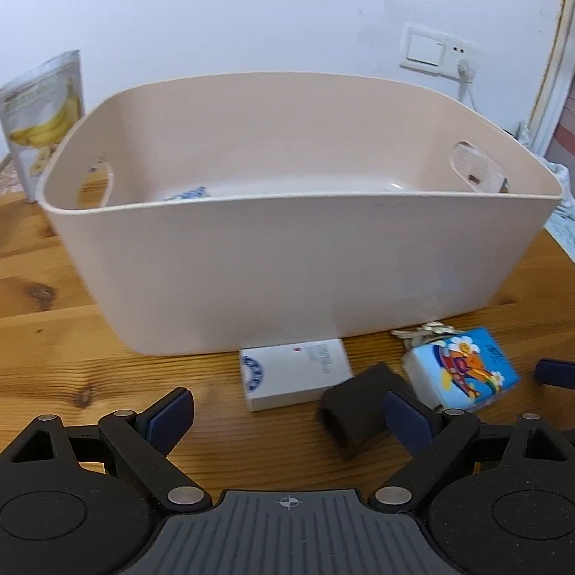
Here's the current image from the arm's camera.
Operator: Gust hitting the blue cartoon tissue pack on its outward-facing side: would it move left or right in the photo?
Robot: left
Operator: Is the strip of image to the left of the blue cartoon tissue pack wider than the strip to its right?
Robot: yes
